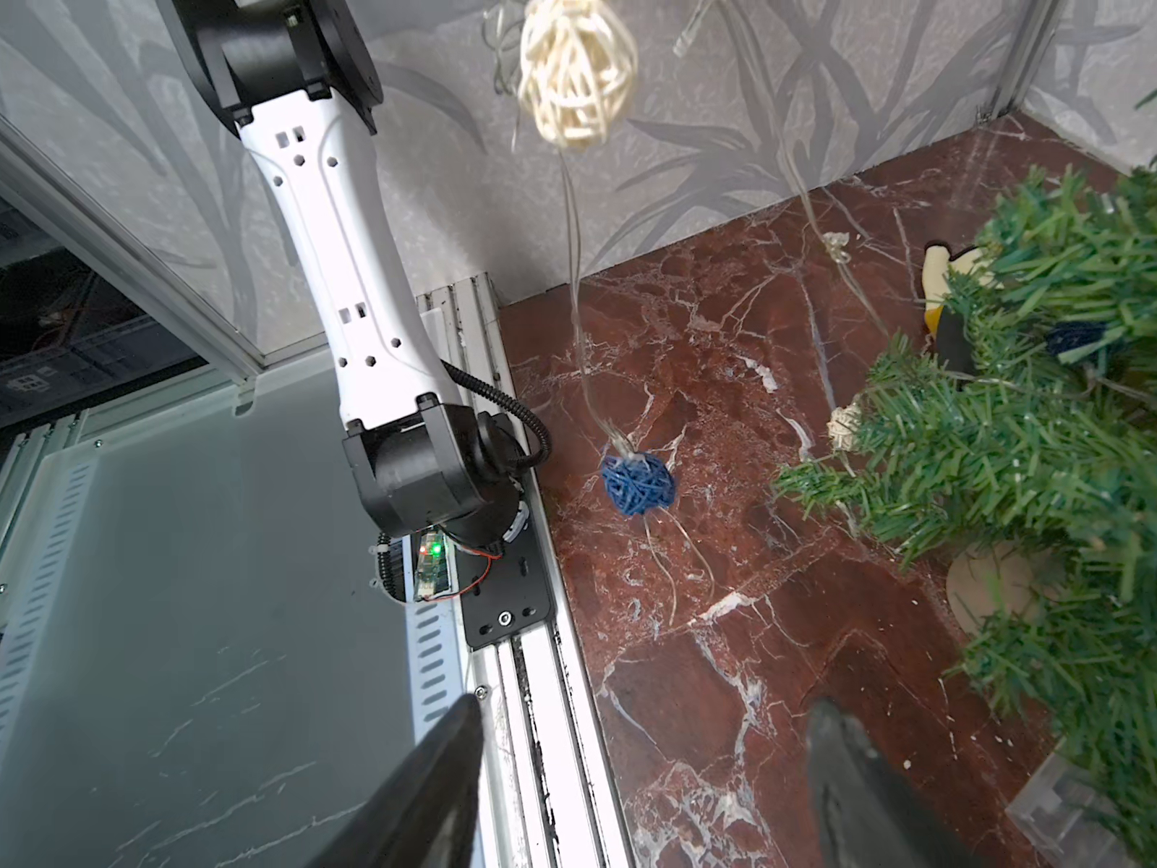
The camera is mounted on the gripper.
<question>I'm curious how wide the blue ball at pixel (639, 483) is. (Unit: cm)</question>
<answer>5.8 cm, roughly.</answer>
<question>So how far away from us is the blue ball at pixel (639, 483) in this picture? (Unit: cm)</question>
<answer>It's 42.3 cm away.</answer>
